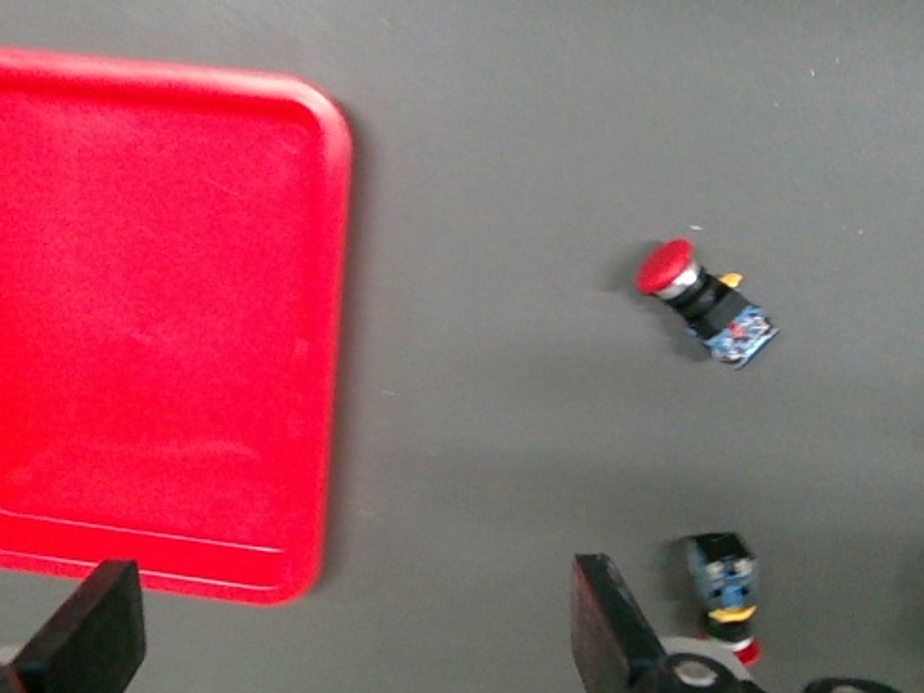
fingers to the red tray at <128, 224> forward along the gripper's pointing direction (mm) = 307
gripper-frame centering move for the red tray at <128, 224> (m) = 0.165 left, 0.100 up
